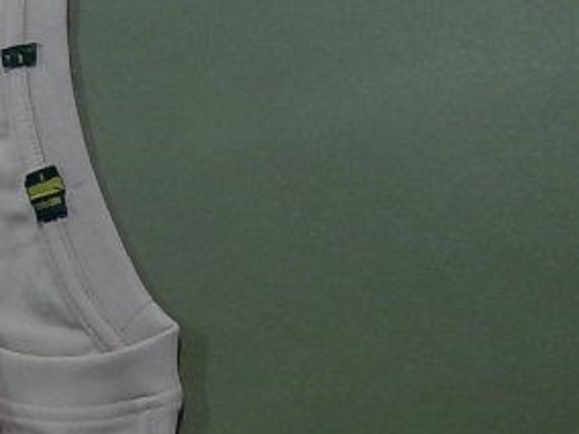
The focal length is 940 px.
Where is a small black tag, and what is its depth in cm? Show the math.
Location: (45, 184)
Endpoints: (39, 169), (56, 219)
Apparent size = sqrt((56 - 39)^2 + (219 - 169)^2) = 53 px
Real size: about 1.8 cm
Distance = focal length * real size / apparent size = 940 * 1.8 / 53 = 31.9 cm
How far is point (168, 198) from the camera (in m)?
0.301
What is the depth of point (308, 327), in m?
0.282
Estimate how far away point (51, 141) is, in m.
0.314
